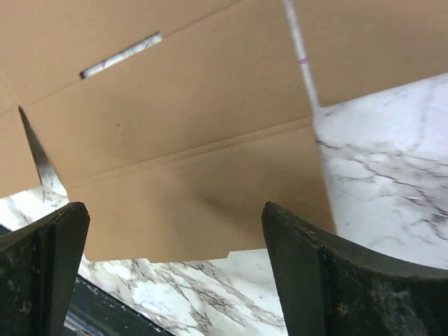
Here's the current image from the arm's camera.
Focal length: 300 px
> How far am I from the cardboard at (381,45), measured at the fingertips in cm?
roughly 11.3 cm
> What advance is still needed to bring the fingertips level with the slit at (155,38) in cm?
roughly 7.5 cm
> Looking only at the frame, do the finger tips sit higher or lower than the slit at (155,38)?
lower
